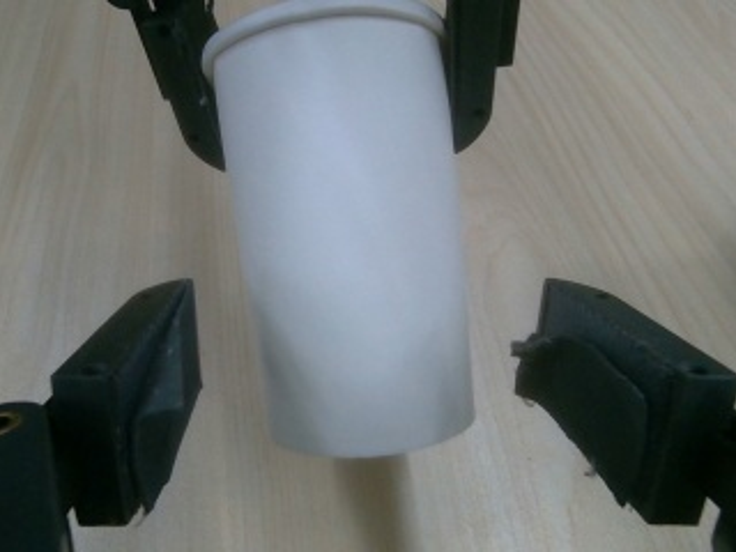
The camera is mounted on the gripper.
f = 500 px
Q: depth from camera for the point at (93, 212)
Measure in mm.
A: 207 mm
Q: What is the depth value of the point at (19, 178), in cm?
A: 21.3 cm
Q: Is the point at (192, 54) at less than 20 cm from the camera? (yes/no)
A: Yes
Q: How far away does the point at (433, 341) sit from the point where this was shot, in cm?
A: 10.7 cm
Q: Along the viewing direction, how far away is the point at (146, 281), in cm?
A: 19.1 cm
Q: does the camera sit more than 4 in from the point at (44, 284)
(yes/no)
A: Yes
